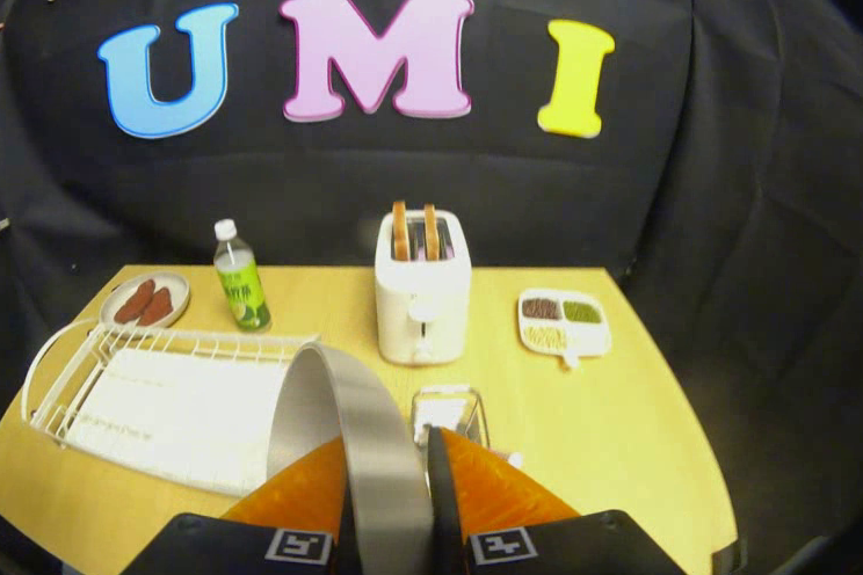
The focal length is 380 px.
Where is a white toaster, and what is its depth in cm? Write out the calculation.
Location: (421, 296)
Endpoints: (375, 285), (470, 285)
Apparent span = 470 − 375 = 95 px
Physical span ≈ 11.5 cm
Distance = focal length × physical span ÷ apparent span = 380 × 11.5 ÷ 95 = 46.0 cm
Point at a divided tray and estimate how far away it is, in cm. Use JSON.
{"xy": [565, 321], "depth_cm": 57.3}
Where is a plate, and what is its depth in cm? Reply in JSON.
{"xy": [361, 451], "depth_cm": 10.2}
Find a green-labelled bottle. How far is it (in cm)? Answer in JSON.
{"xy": [240, 278], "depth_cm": 51.1}
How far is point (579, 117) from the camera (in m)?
0.669
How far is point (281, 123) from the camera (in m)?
0.634
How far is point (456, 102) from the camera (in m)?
0.640
